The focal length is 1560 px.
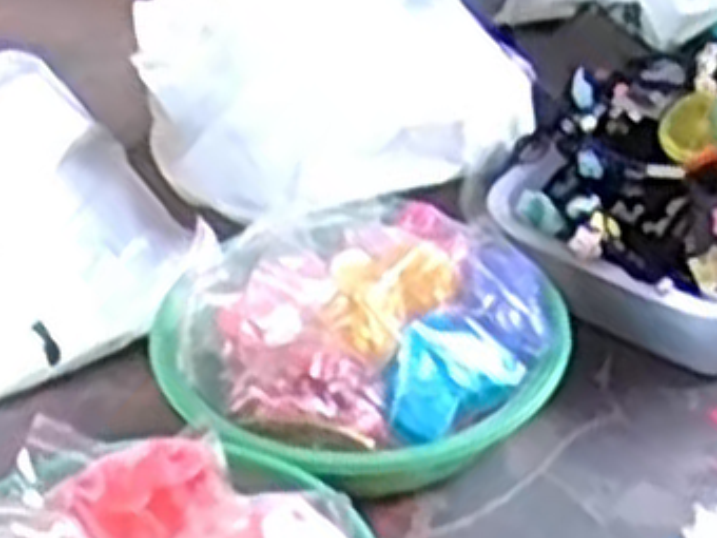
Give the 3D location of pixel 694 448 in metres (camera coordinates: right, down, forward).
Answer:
(0.201, 0.107, 0.925)

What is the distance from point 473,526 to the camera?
34.86 inches

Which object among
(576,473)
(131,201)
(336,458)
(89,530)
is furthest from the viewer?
(131,201)

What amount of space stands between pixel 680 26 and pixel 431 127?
289mm

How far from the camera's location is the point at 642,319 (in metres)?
0.96

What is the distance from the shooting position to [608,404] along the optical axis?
0.96 m

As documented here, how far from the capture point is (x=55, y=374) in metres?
0.98

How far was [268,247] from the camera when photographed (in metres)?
0.96

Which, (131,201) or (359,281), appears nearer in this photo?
(359,281)

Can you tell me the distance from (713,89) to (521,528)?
1.035 ft

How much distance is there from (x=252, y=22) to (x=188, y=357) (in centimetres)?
34.0

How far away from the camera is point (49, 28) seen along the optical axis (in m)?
1.43

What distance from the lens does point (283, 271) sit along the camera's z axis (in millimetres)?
939

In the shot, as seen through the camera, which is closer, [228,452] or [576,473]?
[228,452]

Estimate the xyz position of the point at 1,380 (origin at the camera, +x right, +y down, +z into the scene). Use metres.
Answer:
(-0.222, 0.070, 0.970)

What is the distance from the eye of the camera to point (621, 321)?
996 mm

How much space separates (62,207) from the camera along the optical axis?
1.10 meters

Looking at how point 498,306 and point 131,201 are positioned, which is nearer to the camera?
point 498,306

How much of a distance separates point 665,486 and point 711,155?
209 mm

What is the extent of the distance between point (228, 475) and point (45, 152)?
1.297 feet

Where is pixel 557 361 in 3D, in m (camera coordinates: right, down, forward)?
(0.116, 0.054, 0.907)

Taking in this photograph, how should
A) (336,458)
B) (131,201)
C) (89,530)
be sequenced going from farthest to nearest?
1. (131,201)
2. (336,458)
3. (89,530)

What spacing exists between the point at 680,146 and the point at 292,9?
343mm
